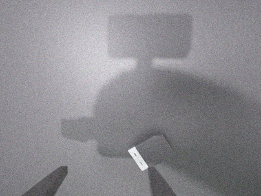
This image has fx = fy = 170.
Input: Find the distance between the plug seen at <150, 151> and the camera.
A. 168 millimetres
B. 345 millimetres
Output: A
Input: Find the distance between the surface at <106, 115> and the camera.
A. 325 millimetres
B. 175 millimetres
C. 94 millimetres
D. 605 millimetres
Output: B
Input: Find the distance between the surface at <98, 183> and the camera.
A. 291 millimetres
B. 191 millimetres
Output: B
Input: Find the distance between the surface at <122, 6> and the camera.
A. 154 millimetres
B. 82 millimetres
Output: A
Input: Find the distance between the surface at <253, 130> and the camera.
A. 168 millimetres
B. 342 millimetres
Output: A
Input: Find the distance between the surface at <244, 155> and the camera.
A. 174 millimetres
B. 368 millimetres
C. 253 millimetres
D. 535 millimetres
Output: A
